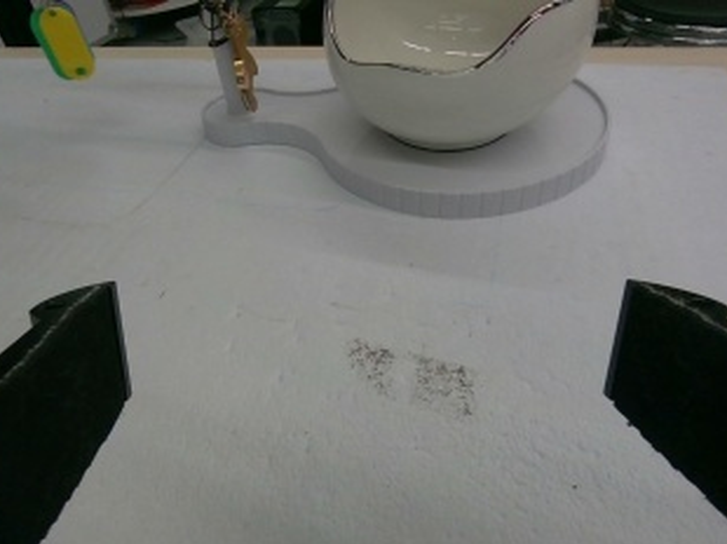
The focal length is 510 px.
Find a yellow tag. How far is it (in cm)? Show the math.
Location: (55, 24)
Opposite edges: (45, 51), (80, 33)
Size in the image = sqrt((80 - 45)**2 + (51 - 33)**2) = 39 px
Actual size ~ 2.5 cm
Depth = focal length * actual size / size in the image = 510 * 2.5 / 39 = 32.7 cm
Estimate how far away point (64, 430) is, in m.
0.075
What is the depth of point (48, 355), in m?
0.071
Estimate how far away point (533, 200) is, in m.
0.254
